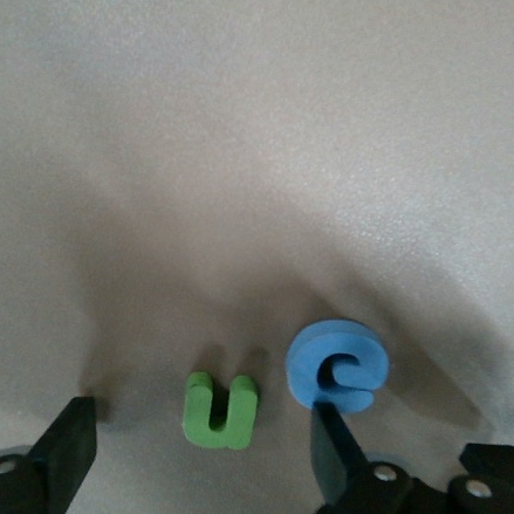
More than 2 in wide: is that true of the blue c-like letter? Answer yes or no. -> No.
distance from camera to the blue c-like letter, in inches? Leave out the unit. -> 5.4
